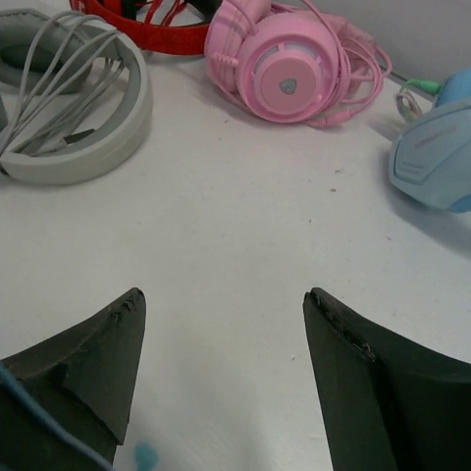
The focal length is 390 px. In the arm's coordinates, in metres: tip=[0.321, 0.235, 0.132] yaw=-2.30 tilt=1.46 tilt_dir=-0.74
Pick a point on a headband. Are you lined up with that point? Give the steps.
Headband: pixel (159, 38)
Where the gripper would land, going straight down: (213, 391)
Offset right in the picture ~ -0.067 m
Offset up in the picture ~ 0.372 m
Picture right, in the arm's axes = (cos(yaw), sin(yaw)) = (cos(-2.30), sin(-2.30)) = (-0.666, -0.746)
Picture up, in the arm's axes = (-sin(yaw), cos(yaw)) = (0.746, -0.666)
Move = offset right * picture right + offset up * picture up = -0.067 * (-0.666, -0.746) + 0.372 * (0.746, -0.666) = (0.322, -0.198) m
New position = tip + move = (0.321, 0.235) + (0.322, -0.198) = (0.643, 0.037) m
Distance to move = sqrt(0.322**2 + (-0.198)**2) = 0.378 m
Lined up (within 0.02 m)? 0.378 >= 0.02, so no
